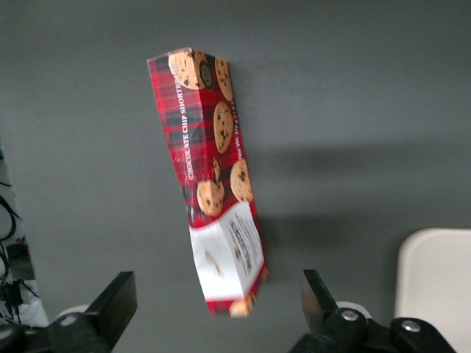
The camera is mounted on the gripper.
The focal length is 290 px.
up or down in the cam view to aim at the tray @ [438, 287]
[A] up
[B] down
B
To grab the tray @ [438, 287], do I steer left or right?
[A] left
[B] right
B
